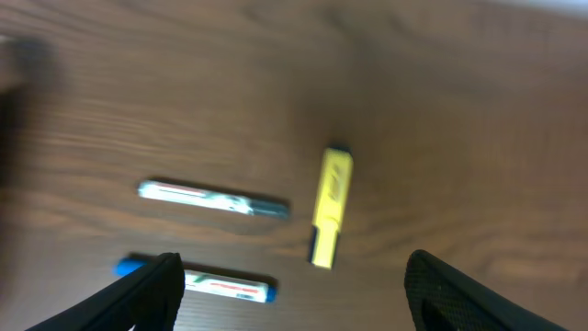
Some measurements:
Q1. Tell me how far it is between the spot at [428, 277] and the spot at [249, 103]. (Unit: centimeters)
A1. 26.1 centimeters

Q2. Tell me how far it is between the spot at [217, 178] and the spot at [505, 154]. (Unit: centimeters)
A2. 31.6 centimeters

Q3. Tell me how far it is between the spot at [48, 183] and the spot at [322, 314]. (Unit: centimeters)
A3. 28.0 centimeters

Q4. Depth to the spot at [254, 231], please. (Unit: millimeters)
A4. 283 millimeters

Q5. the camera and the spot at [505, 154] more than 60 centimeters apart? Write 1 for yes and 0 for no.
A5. 0

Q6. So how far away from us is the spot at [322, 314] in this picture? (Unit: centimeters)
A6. 27.4 centimeters

